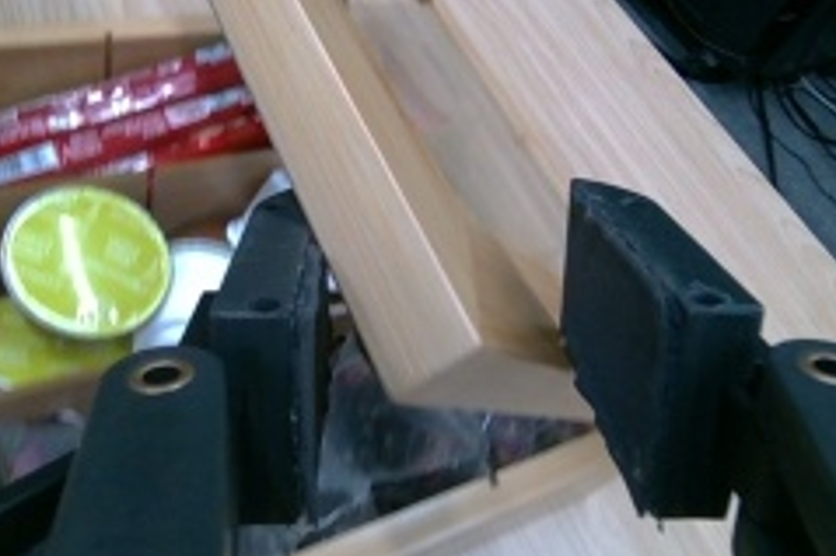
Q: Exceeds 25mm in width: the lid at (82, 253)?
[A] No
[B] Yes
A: [B] Yes
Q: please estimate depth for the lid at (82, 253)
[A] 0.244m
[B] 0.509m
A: [A] 0.244m
